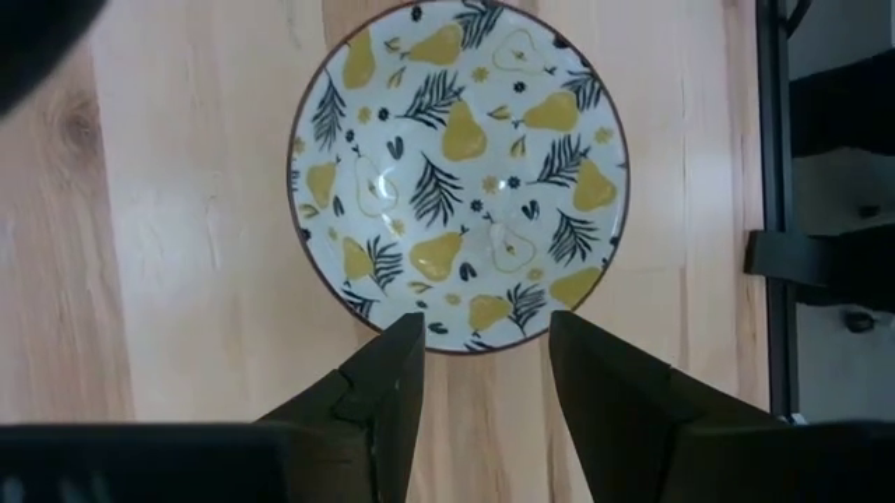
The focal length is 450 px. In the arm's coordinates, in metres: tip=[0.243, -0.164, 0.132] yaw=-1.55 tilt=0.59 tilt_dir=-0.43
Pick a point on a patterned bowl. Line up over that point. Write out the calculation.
Patterned bowl: at (457, 151)
Going straight down, the gripper lands at: (444, 335)
Offset right in the picture ≈ 0.014 m
Offset up in the picture ≈ 0.079 m
Picture right, in the arm's axes = (cos(yaw), sin(yaw)) = (cos(-1.55), sin(-1.55)) = (0.021, -1.000)
Picture up, in the arm's axes = (-sin(yaw), cos(yaw)) = (1.000, 0.021)
Move = offset right · picture right + offset up · picture up = 0.014 · (0.021, -1.000) + 0.079 · (1.000, 0.021) = (0.079, -0.012) m
New position = tip + move = (0.243, -0.164) + (0.079, -0.012) = (0.322, -0.176) m
Length of the move = √(0.079² + (-0.012)²) = 0.080 m
Lined up to begin with (within 0.02 m)? 0.080 ≥ 0.02, so no
